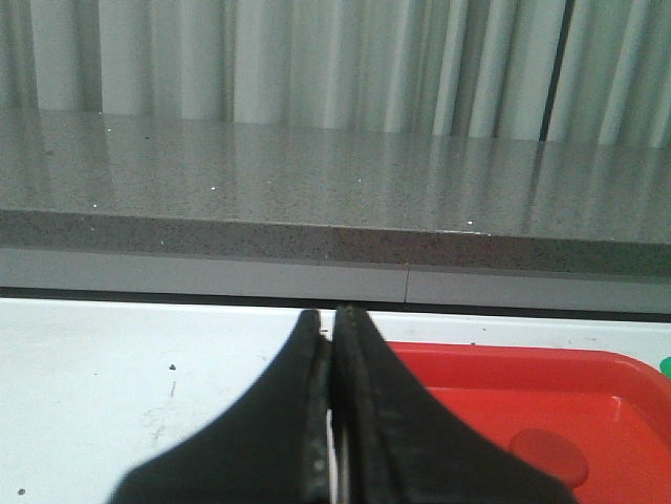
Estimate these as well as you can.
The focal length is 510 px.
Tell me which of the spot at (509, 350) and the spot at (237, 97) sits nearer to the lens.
the spot at (509, 350)
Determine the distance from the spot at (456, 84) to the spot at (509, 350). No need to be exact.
about 0.69 m
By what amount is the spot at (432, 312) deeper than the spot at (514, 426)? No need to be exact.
about 0.18 m
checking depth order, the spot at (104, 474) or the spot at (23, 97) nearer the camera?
the spot at (104, 474)
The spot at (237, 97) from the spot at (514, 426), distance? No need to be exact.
about 0.82 m
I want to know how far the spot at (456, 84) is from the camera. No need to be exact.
about 1.01 m
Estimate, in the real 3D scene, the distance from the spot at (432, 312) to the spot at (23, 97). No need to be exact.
about 0.94 m
